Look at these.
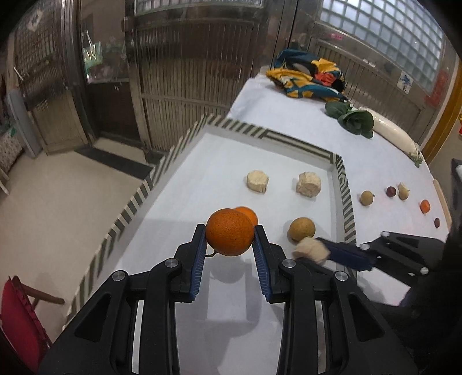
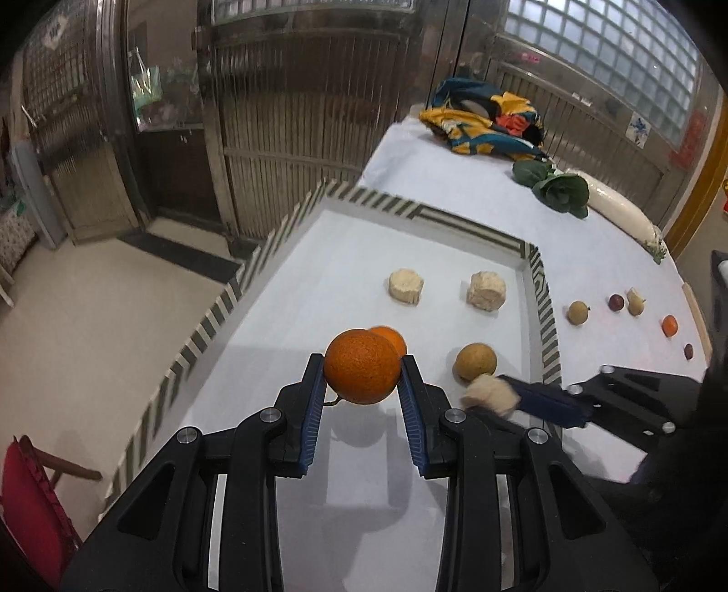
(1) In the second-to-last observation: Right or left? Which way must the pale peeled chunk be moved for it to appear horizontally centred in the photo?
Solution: left
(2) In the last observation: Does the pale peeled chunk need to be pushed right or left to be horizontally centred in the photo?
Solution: left
